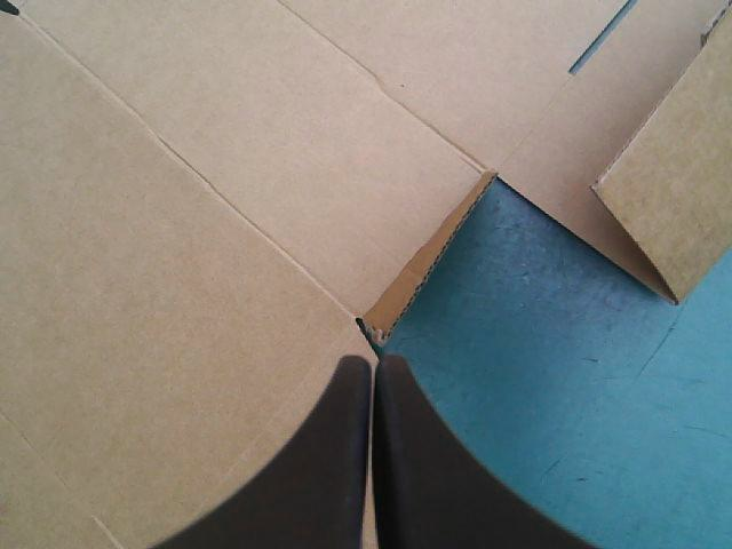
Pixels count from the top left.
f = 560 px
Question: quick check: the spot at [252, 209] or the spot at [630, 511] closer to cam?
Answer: the spot at [630, 511]

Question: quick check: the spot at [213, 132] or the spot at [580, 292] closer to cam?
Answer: the spot at [580, 292]

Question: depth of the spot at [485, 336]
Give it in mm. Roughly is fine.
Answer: 280 mm

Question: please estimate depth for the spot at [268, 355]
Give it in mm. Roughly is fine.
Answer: 301 mm

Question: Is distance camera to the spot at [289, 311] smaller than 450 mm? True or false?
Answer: true

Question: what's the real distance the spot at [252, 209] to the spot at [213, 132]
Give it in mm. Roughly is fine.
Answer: 50 mm

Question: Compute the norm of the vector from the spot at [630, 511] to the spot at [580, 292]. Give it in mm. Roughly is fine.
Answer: 102 mm

